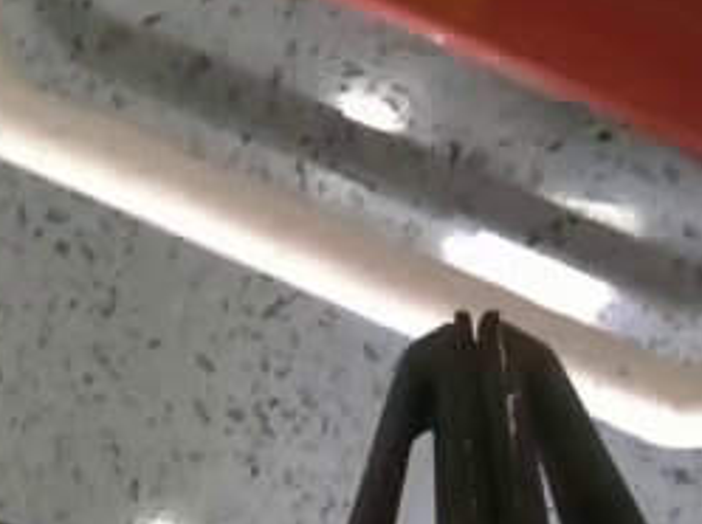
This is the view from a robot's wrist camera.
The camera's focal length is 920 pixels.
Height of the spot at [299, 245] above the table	32 mm
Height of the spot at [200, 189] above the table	29 mm
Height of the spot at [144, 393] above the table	0 mm
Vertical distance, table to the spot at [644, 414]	33 mm
